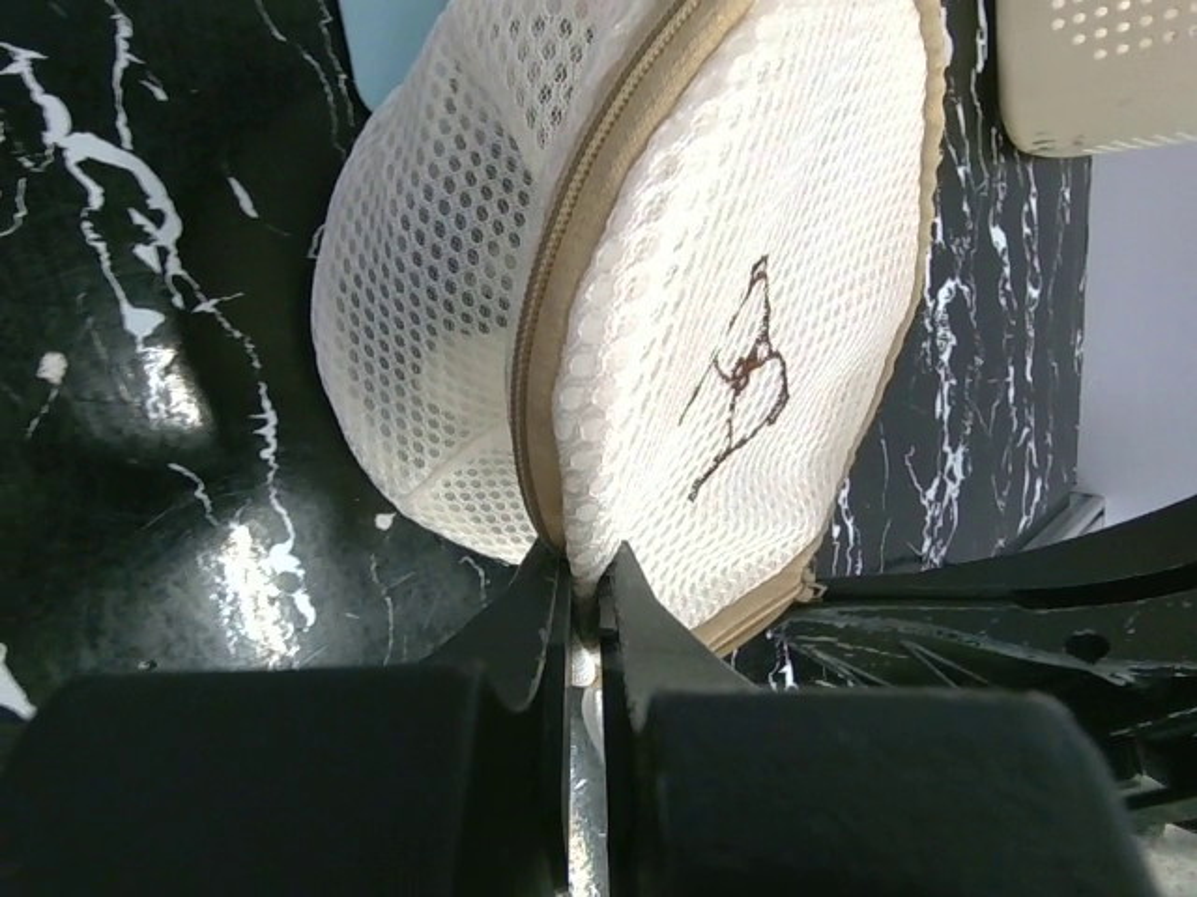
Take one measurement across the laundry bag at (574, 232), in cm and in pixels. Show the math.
Physical size ≈ 15.4 cm
Edges: (353, 151), (894, 350)
Size in pixels = sqrt((894 - 353)^2 + (350 - 151)^2) = 576 px
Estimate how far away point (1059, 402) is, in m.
0.598
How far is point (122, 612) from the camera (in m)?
0.176
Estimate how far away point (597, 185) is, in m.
0.102
